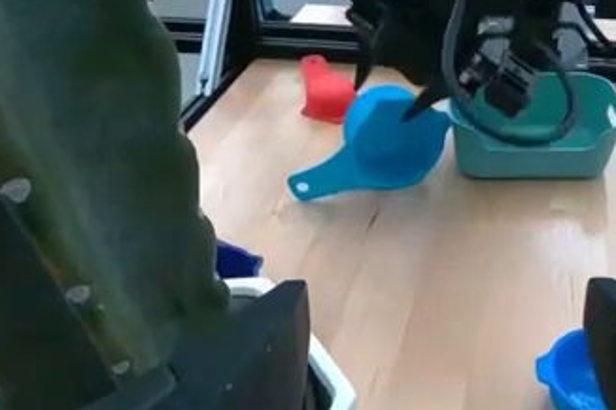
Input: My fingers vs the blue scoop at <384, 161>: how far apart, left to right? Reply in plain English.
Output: The off-center distance of the blue scoop at <384, 161> from the gripper centerline is 22 millimetres left.
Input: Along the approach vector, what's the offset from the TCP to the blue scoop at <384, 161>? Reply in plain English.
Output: In the pointing direction, the distance still to close between the jaws and the blue scoop at <384, 161> is 425 millimetres.
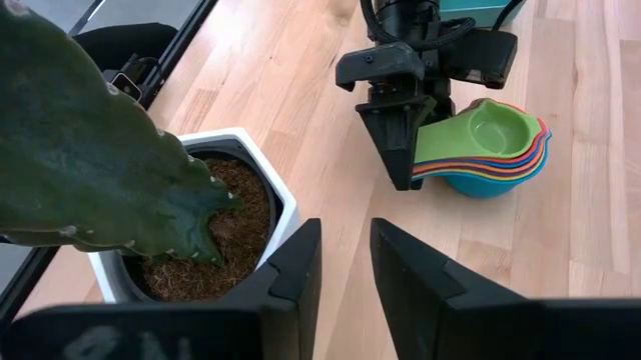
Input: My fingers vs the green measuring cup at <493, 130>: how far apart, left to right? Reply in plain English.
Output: The off-center distance of the green measuring cup at <493, 130> from the gripper centerline is 144 millimetres right.
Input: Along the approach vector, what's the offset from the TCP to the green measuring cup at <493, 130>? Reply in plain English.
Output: In the pointing direction, the distance still to close between the jaws and the green measuring cup at <493, 130> is 186 millimetres.
